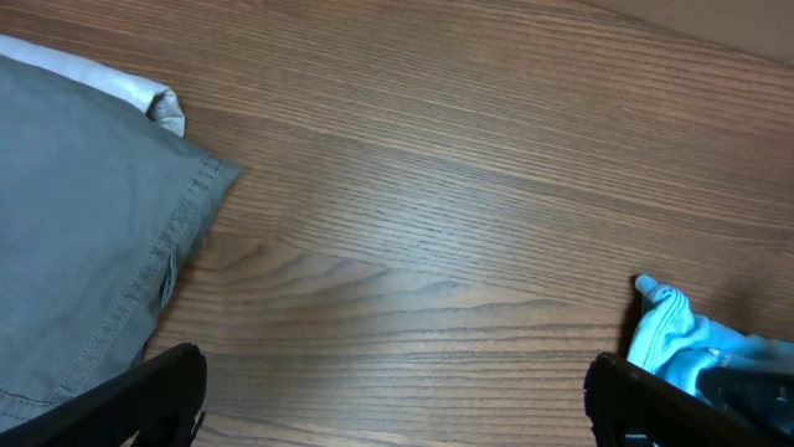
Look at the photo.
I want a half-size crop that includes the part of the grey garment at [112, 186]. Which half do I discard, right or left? right
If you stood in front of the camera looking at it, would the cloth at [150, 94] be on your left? no
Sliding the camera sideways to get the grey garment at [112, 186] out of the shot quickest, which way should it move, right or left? right
